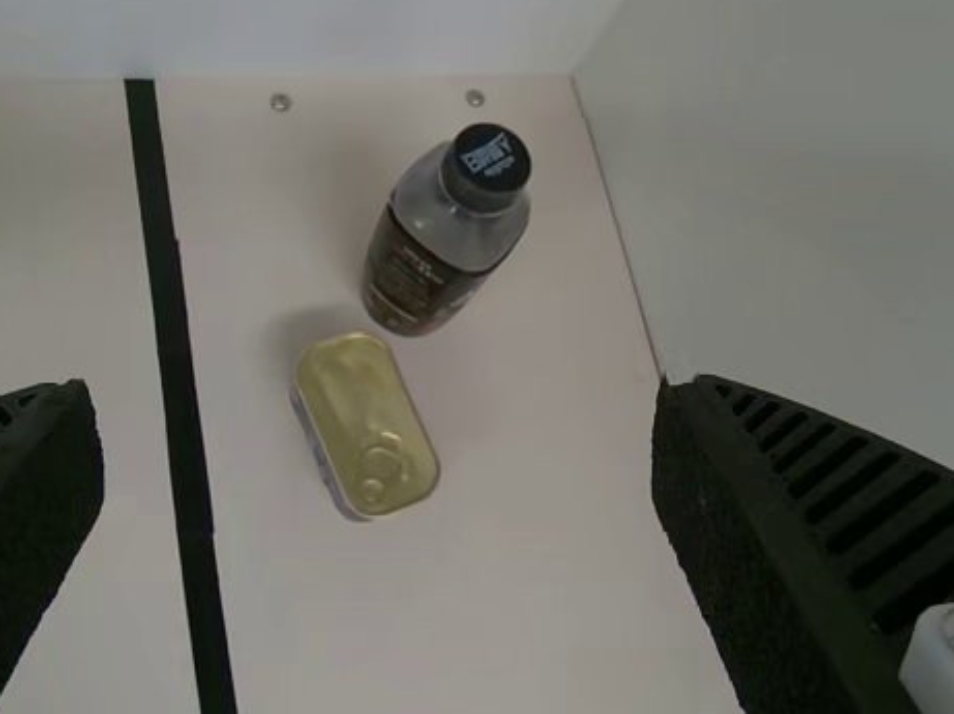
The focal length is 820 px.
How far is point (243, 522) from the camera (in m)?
0.451
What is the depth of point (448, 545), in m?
0.478
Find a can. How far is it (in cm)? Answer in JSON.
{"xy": [354, 406], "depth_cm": 44.2}
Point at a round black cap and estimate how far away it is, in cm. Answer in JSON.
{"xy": [487, 154], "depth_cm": 37.5}
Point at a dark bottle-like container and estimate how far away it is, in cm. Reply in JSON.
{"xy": [456, 216], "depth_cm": 39.2}
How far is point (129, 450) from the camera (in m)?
0.447
